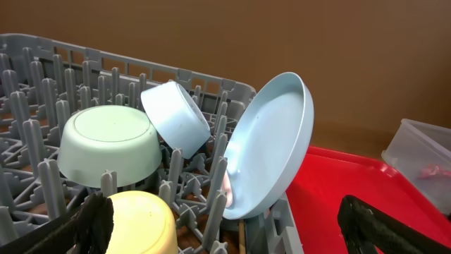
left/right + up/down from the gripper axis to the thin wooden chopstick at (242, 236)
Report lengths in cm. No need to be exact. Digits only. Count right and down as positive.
+2, +15
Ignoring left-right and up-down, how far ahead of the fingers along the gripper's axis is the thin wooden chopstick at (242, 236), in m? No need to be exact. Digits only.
0.11
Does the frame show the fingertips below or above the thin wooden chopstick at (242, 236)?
above
